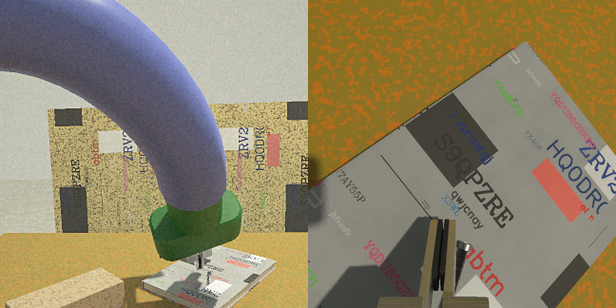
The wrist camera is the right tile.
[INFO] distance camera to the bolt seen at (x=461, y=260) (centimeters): 13
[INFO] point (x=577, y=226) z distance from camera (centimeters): 15
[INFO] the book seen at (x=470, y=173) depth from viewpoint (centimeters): 14
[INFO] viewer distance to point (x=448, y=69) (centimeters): 16
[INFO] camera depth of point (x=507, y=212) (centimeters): 14
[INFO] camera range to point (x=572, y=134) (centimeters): 16
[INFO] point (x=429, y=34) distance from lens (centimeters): 16
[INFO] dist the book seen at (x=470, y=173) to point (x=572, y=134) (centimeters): 7
